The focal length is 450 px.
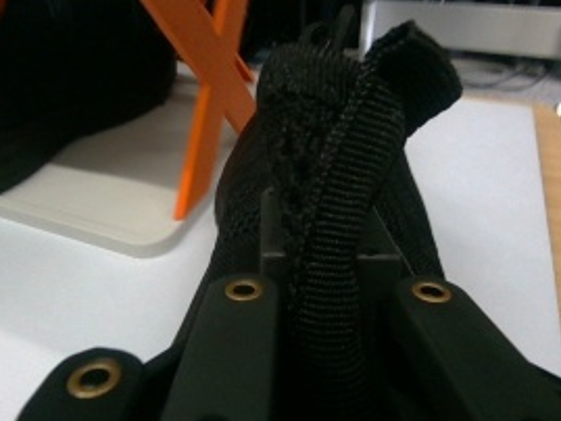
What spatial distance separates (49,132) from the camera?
362mm

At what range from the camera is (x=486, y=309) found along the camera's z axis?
0.838ft

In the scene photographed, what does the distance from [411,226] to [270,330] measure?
0.06m

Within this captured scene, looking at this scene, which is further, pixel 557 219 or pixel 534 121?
pixel 534 121

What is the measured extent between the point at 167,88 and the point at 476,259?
1.087 ft

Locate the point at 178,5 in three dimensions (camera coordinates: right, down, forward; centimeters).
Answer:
(-5.6, -11.3, 24.4)

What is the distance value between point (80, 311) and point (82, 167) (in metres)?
0.15

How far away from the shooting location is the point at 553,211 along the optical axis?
351mm

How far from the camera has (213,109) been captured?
0.30m

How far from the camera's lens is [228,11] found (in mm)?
294

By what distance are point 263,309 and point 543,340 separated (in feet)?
0.74

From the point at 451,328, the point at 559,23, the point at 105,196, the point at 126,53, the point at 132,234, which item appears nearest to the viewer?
the point at 451,328

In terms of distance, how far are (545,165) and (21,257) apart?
42.0 cm

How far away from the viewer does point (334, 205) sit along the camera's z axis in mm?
83

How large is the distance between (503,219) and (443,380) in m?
0.29

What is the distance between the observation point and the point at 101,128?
0.41m

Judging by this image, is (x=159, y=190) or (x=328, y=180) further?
(x=159, y=190)

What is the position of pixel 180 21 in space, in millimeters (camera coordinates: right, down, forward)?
(-56, -106, 249)

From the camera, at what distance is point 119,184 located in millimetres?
340

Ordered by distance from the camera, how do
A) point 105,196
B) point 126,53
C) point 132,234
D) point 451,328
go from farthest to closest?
1. point 126,53
2. point 105,196
3. point 132,234
4. point 451,328

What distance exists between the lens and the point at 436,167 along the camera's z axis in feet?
1.21

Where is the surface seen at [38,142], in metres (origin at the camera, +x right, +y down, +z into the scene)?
(-0.194, -0.055, 0.355)

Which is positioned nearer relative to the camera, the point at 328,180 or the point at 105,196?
the point at 328,180
